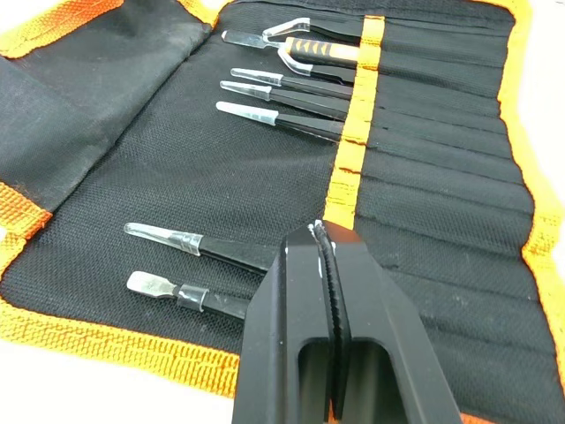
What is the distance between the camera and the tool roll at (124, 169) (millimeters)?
Maybe 124 mm.
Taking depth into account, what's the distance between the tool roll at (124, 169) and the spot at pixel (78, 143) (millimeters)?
The distance is about 17 mm.
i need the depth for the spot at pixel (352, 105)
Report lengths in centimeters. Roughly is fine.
Maybe 15 cm.
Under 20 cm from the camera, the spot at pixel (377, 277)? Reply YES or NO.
YES
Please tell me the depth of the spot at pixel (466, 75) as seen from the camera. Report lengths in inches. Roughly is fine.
Roughly 6 in from the viewpoint.
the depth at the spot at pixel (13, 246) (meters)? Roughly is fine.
It's 0.10 m away.
